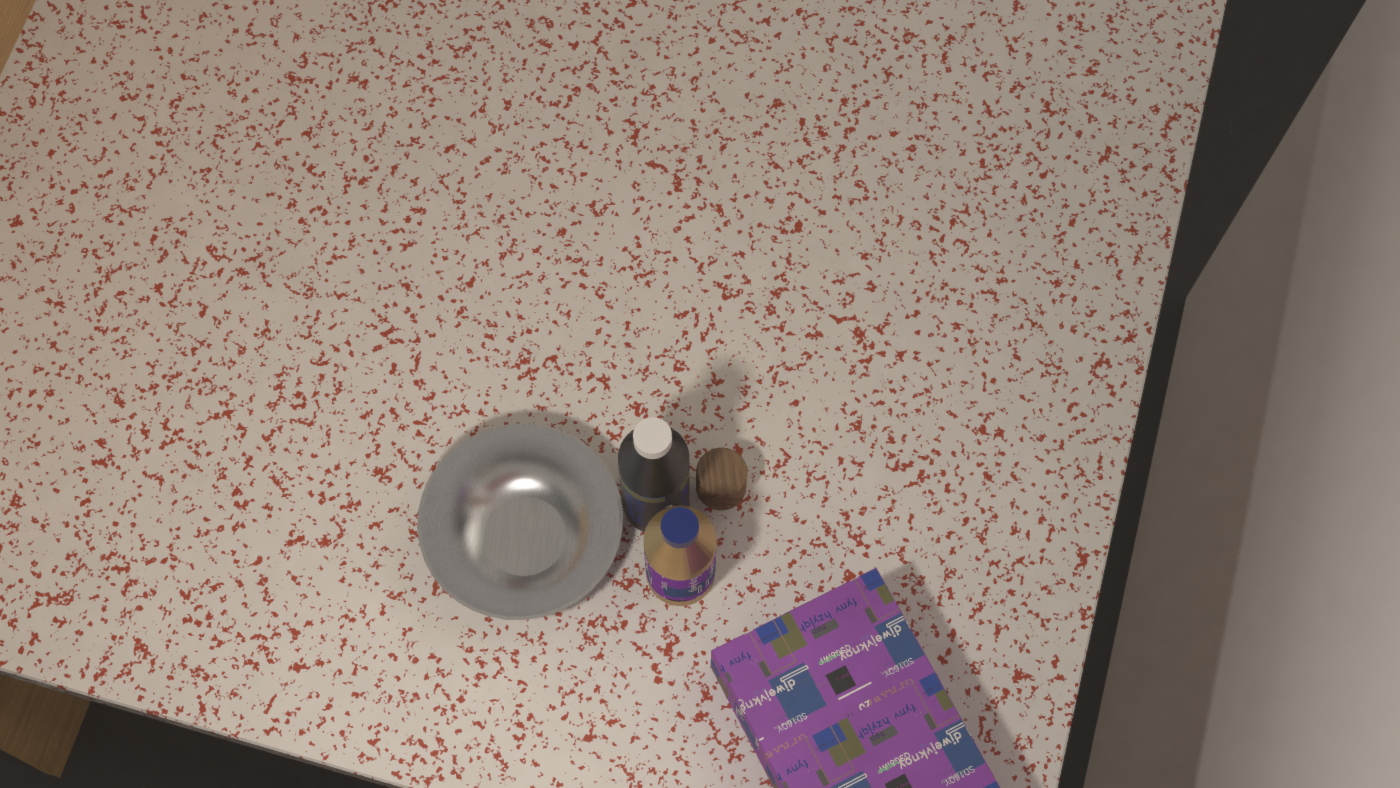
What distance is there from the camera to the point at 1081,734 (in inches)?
95.22

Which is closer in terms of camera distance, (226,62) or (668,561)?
(668,561)

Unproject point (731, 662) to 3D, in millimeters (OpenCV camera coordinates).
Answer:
(25, 215, 1525)

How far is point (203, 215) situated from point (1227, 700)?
102.7 centimetres

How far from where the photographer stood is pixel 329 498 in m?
1.64

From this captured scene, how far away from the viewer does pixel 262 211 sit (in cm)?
173.3

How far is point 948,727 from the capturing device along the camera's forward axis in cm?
150.7

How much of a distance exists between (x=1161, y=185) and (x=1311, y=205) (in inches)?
10.71

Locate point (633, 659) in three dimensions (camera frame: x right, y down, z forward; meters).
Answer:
(-0.056, 0.222, 1.588)

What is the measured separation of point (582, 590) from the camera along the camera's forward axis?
1.57 metres

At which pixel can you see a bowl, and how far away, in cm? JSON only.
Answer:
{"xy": [520, 521], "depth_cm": 162.6}

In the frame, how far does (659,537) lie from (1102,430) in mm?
423

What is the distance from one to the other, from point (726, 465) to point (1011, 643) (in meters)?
0.28

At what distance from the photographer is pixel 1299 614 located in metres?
1.54

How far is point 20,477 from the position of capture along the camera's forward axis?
1.64m

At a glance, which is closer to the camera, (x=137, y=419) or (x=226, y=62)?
(x=137, y=419)

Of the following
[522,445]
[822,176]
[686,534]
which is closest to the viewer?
[686,534]

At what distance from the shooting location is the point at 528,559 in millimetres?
1614
